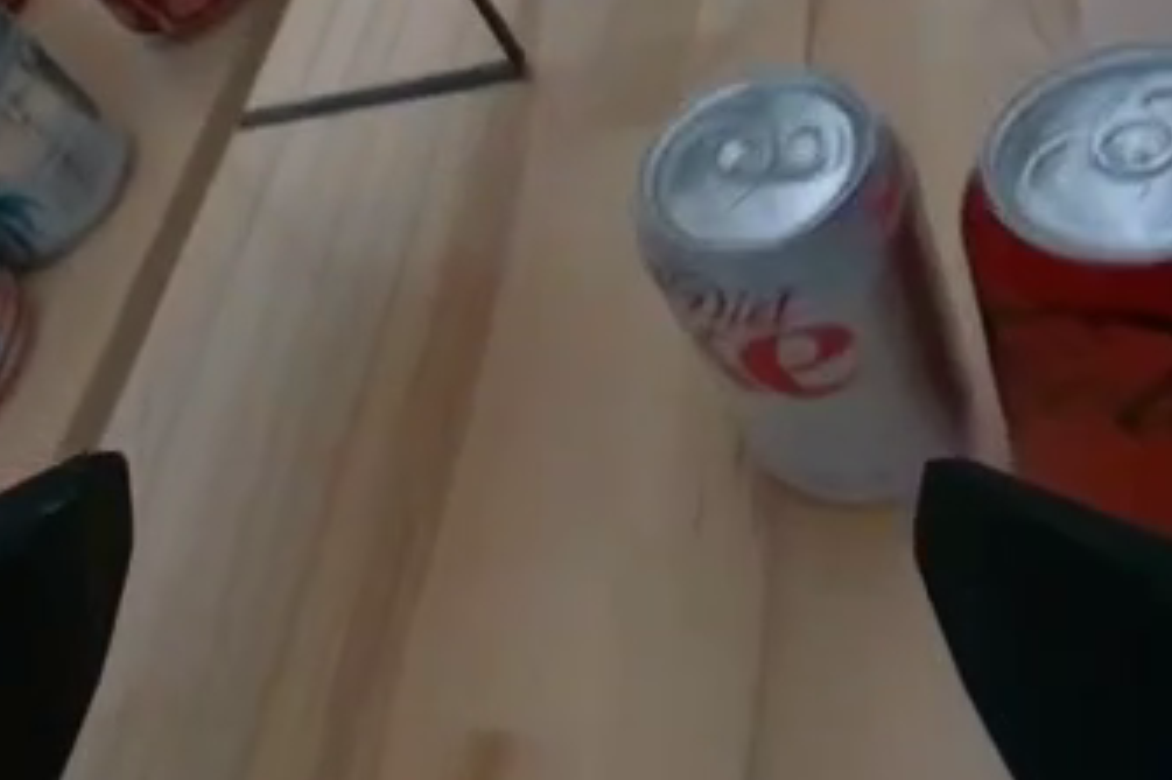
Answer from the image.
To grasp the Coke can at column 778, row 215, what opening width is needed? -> approx. 0.062 metres
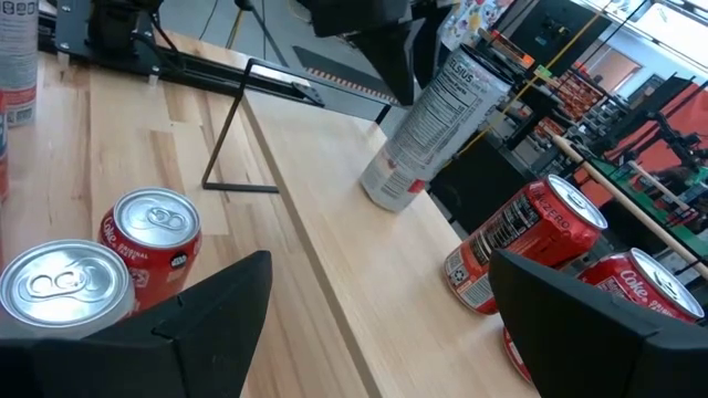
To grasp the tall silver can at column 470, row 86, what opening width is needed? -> approx. 0.052 metres
